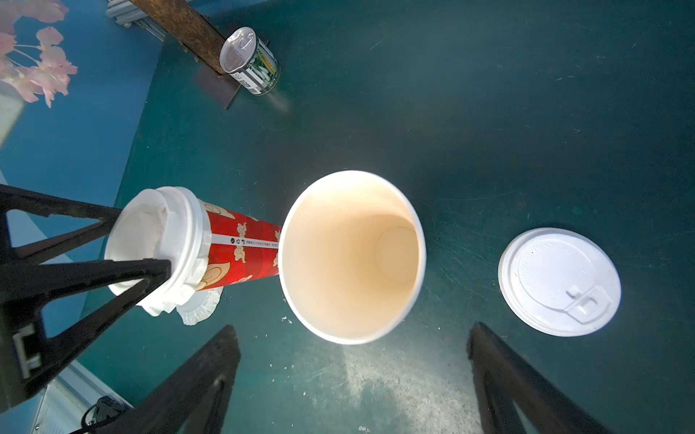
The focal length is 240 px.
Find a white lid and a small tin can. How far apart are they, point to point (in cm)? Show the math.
White lid: pixel (558, 275), depth ≈ 22.1 cm
Small tin can: pixel (249, 62), depth ≈ 37.6 cm
Offset in the image plane ≈ 43.3 cm
Depth offset = 37.6 - 22.1 = 15.5 cm
Distance = √(offset in the image plane² + depth offset²) = √(43.3² + 15.5²) = 46.0 cm
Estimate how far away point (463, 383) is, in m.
0.244
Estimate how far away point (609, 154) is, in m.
0.237
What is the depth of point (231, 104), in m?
0.464
